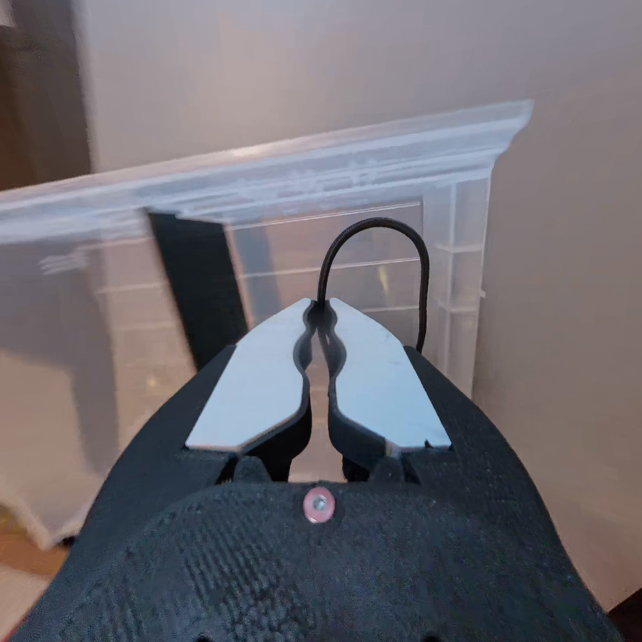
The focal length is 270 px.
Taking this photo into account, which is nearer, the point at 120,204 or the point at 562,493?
the point at 120,204

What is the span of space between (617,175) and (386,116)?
0.446 ft

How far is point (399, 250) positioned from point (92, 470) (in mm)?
305

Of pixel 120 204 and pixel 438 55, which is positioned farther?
pixel 438 55

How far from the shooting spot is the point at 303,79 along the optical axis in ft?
0.507

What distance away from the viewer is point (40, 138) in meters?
0.184

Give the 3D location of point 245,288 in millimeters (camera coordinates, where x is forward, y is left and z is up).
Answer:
(207, 58, 25)

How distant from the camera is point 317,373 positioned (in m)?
0.228

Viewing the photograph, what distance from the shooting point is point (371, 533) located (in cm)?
4.6

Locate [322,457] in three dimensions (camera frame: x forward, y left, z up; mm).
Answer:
(255, -2, -129)

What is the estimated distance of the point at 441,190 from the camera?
0.533 ft

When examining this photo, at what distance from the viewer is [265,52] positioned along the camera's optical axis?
0.152m

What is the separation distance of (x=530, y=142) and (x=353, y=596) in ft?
0.702

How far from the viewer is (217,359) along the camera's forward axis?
0.292 ft

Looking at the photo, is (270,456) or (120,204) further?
(120,204)

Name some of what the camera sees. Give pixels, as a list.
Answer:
- black braided cable [377, 222]
- clear plastic box [312, 167]

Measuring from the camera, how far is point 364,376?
83 mm

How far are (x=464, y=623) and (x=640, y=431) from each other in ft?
0.948
